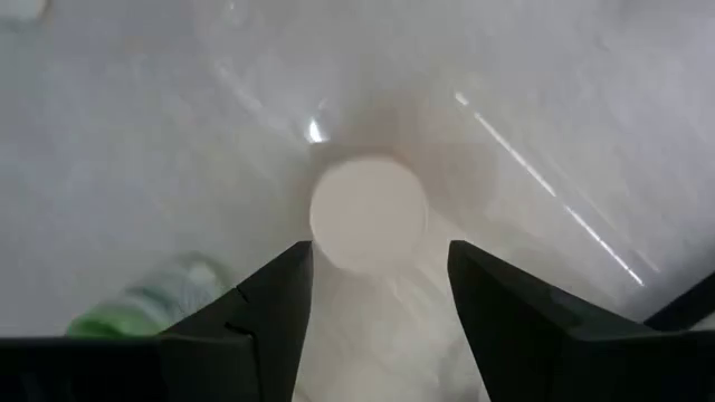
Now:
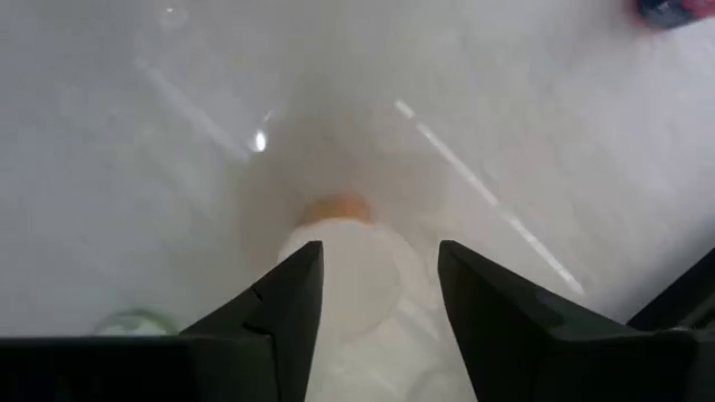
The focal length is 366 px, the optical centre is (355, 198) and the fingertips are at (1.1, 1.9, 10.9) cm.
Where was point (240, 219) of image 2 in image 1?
[293, 191]
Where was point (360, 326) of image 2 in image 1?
[389, 271]
